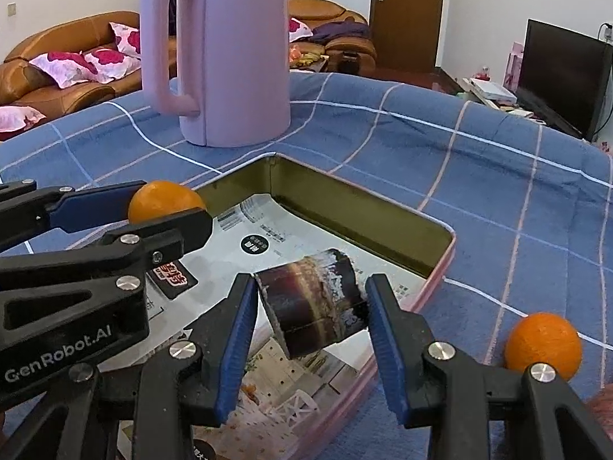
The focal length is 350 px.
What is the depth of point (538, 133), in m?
0.301
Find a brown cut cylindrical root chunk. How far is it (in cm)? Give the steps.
Position in the image: (315, 305)
Edge pixels: (269, 318), (358, 287)
Apparent size = sqrt((358 - 269)^2 + (318 - 287)^2) = 94 px
Real size: about 3.0 cm
Depth = focal length * real size / apparent size = 350 * 3.0 / 94 = 11.2 cm
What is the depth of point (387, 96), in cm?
38.1
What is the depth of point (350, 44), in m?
3.004
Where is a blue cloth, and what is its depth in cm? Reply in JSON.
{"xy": [562, 228], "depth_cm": 25.4}
